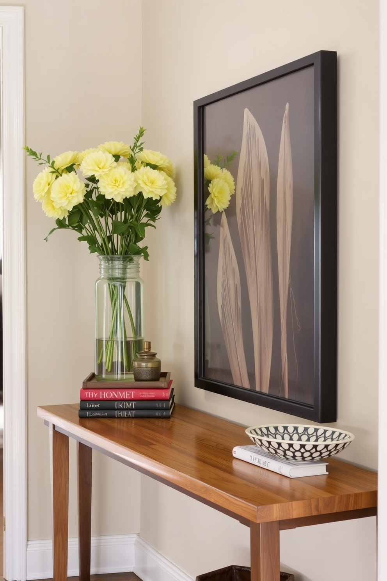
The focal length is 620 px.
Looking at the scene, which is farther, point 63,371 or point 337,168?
point 63,371

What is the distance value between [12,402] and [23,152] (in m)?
1.09

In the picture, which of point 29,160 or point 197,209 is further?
point 29,160

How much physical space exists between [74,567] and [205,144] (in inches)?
75.8

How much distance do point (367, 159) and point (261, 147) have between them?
418 mm

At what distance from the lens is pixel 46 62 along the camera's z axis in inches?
108

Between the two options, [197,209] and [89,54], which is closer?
[197,209]

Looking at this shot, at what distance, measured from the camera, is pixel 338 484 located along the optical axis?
1.30 m

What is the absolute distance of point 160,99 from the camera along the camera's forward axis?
2.59m

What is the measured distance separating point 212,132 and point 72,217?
1.96ft

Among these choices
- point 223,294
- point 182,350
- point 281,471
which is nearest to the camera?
point 281,471

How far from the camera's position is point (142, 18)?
110 inches

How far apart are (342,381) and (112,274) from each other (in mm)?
1018

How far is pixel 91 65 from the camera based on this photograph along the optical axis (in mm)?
2781

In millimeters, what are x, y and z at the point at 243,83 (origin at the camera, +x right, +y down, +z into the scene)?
(149, -616, 1847)

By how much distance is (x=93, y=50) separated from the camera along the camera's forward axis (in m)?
2.78

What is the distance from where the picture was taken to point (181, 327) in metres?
2.40

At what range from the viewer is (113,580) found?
2.70 metres

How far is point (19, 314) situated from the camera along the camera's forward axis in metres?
2.71

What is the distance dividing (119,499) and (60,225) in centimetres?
132

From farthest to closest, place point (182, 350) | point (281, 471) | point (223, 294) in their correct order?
point (182, 350)
point (223, 294)
point (281, 471)

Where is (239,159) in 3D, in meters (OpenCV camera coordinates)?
(0.14, -0.40, 1.90)

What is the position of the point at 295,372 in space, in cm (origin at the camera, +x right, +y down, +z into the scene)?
(27, 22, 164)
